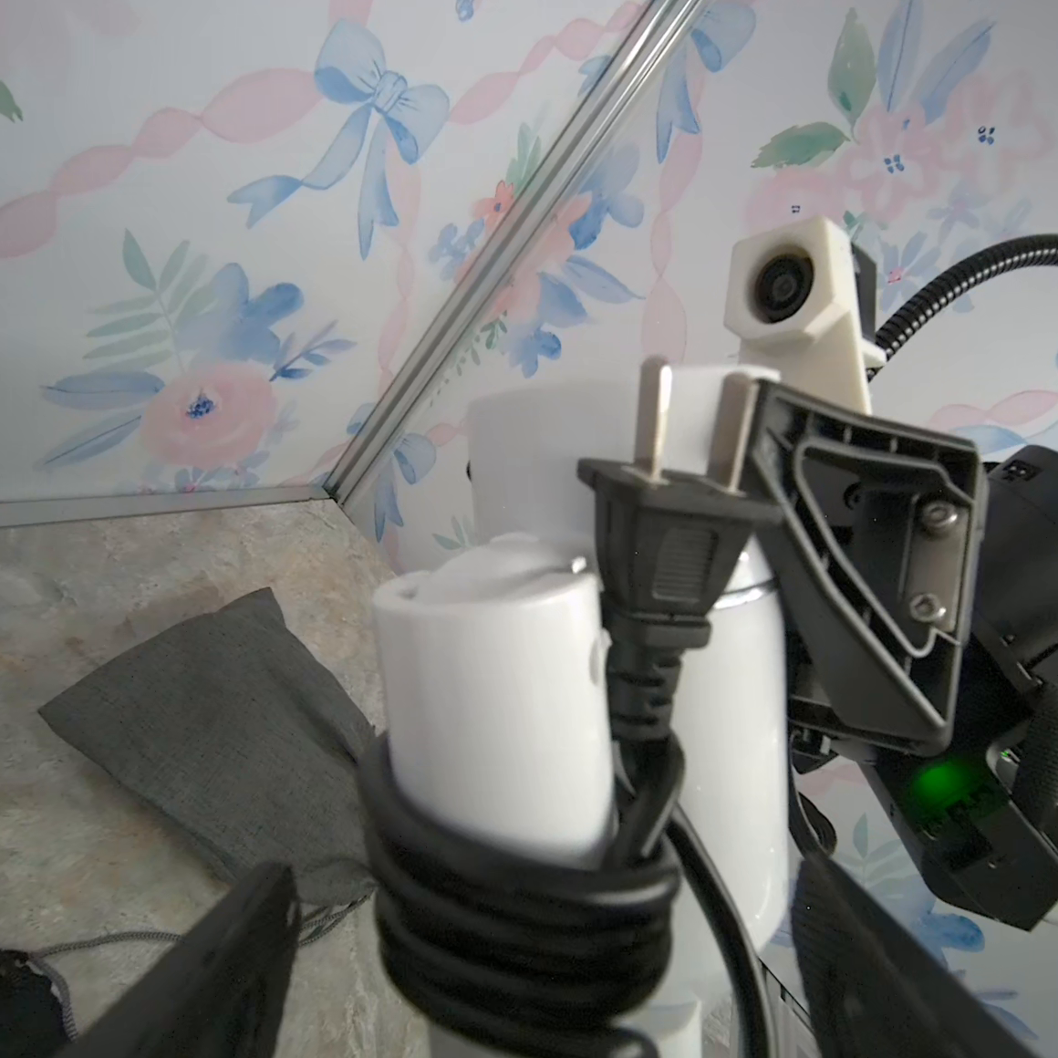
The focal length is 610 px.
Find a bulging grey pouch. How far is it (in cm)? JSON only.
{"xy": [218, 729], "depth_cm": 39.0}
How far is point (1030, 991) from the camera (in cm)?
61.7
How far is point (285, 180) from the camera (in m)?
0.473
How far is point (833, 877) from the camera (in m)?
0.084
